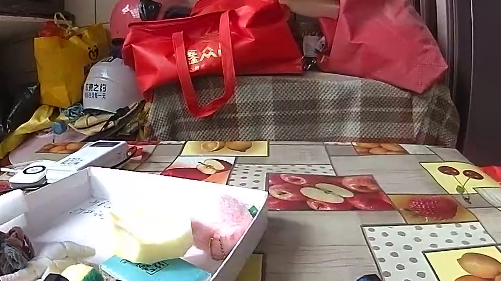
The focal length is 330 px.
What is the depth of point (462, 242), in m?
0.27
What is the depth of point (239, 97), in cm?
72.0
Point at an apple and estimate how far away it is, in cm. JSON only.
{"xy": [358, 183], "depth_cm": 43.9}
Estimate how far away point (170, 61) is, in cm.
70.1
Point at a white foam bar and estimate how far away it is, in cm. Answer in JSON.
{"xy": [10, 205], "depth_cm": 22.6}
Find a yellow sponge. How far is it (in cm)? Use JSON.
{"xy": [148, 237], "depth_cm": 22.8}
